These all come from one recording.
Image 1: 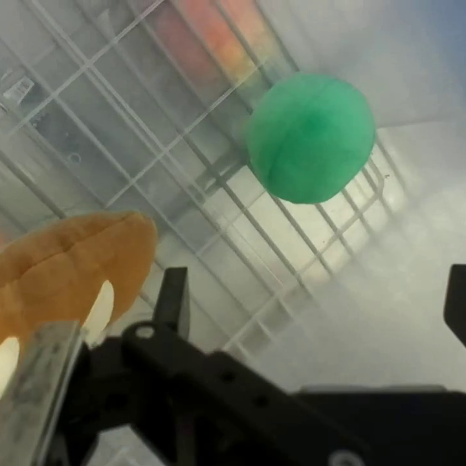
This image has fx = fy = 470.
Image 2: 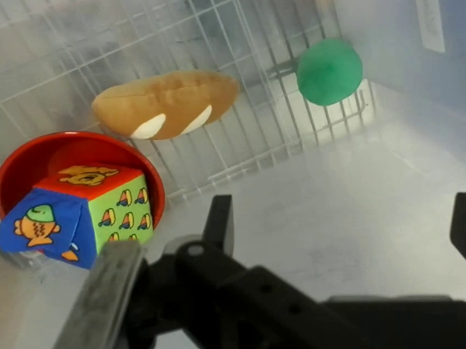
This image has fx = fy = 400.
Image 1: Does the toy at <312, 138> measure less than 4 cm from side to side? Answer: no
